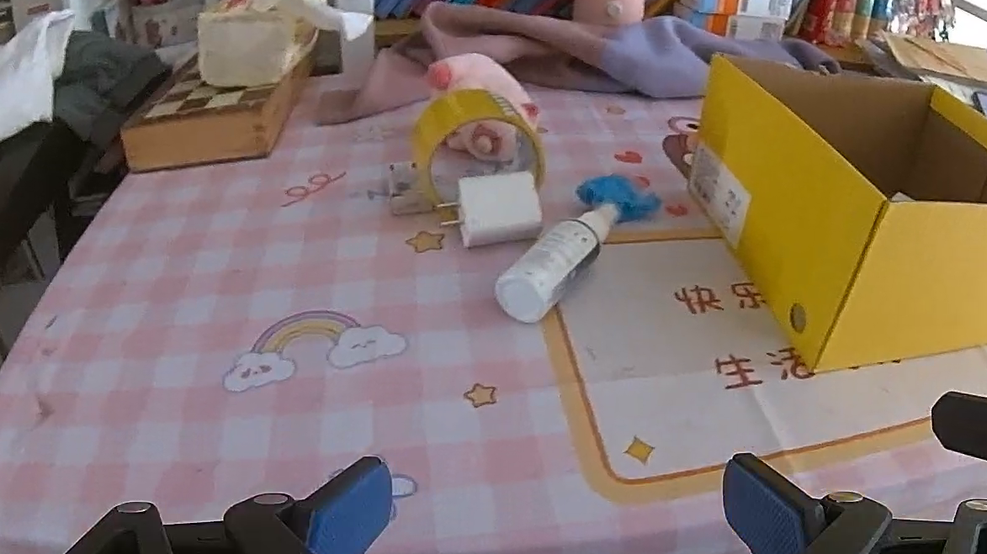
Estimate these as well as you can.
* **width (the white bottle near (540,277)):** 32 millimeters.
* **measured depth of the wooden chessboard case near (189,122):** 459 millimeters.
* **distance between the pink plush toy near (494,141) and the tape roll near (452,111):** 48 millimeters.
